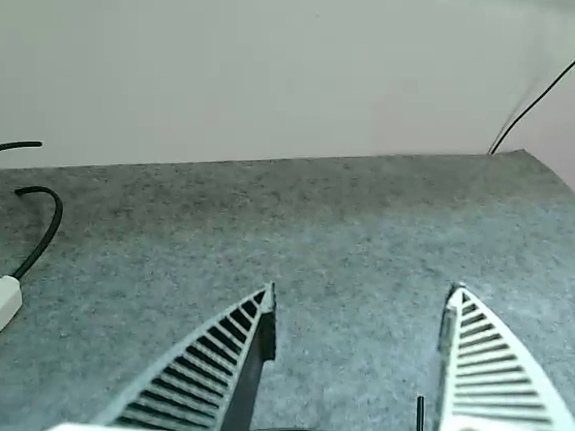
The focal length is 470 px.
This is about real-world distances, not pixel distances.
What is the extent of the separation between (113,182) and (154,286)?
5.16 inches

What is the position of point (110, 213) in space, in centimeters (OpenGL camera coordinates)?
(-14.7, 0.2, -39.3)

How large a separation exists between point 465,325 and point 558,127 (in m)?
0.676

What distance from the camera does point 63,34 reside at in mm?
366

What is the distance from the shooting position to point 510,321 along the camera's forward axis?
1.391 ft

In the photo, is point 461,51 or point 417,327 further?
point 461,51

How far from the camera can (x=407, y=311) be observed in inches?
15.68

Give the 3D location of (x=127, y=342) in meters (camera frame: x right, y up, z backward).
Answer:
(-0.102, -0.081, -0.301)

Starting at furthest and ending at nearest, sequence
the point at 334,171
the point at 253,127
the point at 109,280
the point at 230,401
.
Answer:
the point at 334,171 > the point at 253,127 > the point at 109,280 > the point at 230,401

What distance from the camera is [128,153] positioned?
1.471 ft

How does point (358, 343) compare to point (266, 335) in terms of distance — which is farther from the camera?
point (358, 343)

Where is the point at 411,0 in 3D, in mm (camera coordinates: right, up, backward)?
(118, 205, -449)

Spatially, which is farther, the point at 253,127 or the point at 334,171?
the point at 334,171

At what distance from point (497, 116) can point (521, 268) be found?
0.700 ft

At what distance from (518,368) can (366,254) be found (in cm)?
36.2

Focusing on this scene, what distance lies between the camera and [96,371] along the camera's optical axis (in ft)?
0.917

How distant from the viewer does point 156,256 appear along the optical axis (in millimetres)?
368

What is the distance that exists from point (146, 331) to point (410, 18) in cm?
37.7

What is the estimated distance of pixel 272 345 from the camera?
11.4cm

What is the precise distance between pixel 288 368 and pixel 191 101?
10.16 inches

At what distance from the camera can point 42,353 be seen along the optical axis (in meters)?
0.279

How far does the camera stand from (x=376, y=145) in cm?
56.0

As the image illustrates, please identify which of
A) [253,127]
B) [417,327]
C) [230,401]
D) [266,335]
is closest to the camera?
[230,401]
